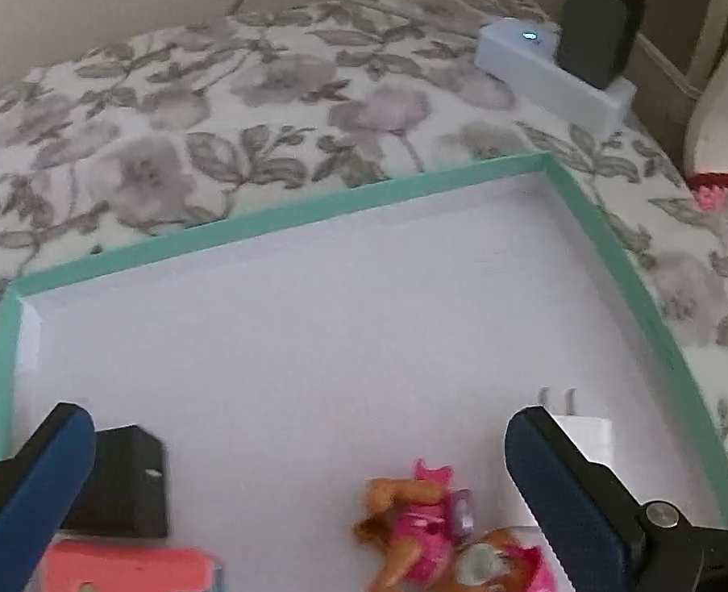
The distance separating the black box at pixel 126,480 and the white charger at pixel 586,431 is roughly 6.6 inches.
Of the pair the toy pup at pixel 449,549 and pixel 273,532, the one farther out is pixel 273,532.
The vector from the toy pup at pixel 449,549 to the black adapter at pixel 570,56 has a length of 11.4 inches.
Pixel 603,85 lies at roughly 10.8 inches from the camera.
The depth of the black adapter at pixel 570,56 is 10.9 inches.
